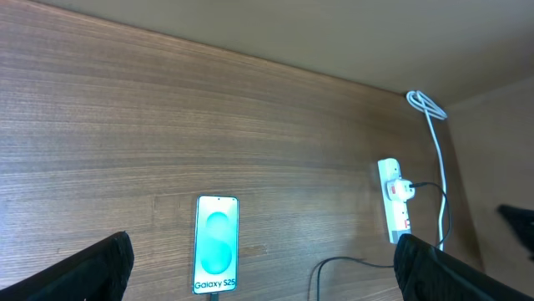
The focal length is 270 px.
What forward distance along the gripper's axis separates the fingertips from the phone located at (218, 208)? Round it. 29 centimetres
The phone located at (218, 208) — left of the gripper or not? yes
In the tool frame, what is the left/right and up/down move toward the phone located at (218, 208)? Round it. left: 8 centimetres and down: 21 centimetres
